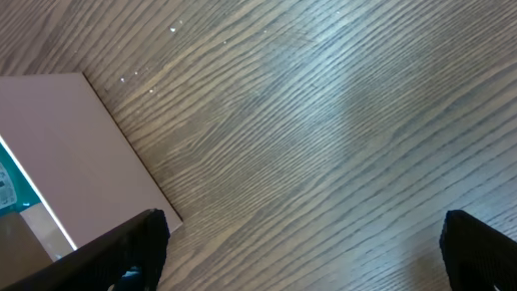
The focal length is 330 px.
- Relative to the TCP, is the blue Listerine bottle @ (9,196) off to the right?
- Nope.
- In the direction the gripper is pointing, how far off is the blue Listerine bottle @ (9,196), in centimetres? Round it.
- Approx. 17 cm.
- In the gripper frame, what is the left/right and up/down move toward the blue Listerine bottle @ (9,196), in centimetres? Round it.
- 28 cm to the left and 13 cm down.
